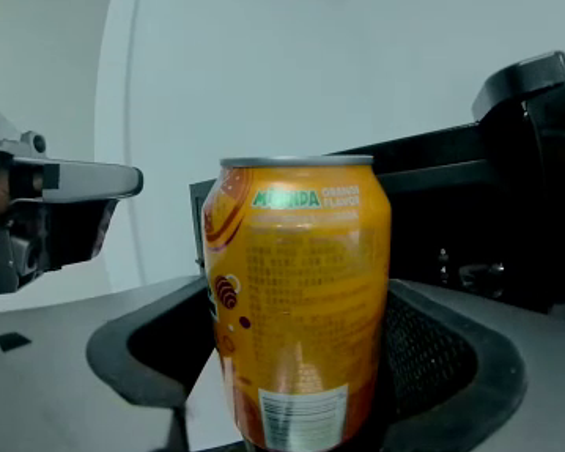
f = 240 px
[INFO] the can at (299, 296) observed depth (millimeters): 66
[INFO] pixel (114, 180) observed depth (millimeters): 167
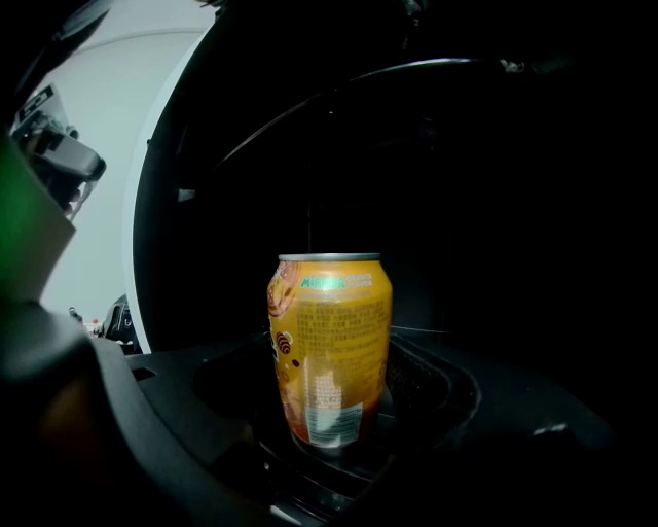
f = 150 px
[INFO] pixel (340, 266) observed depth (millimeters): 66
[INFO] the can at (331, 339) observed depth (millimeters): 59
